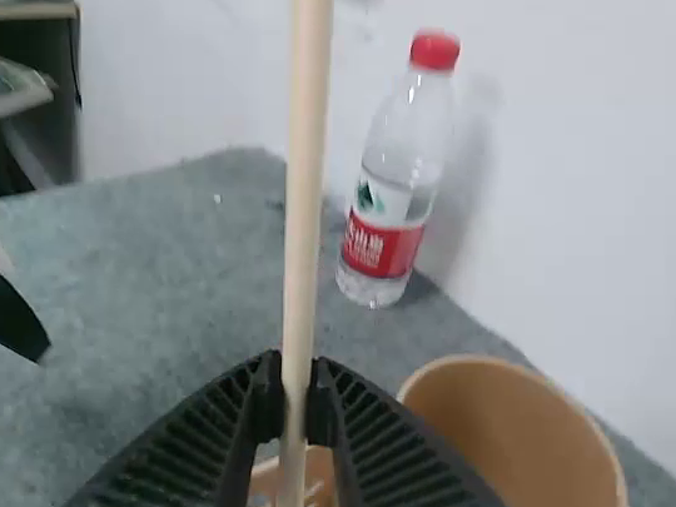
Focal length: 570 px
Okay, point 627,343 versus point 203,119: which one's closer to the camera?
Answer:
Point 627,343.
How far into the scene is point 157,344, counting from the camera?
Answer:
16.2 in.
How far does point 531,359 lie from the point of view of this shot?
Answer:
18.6 in.
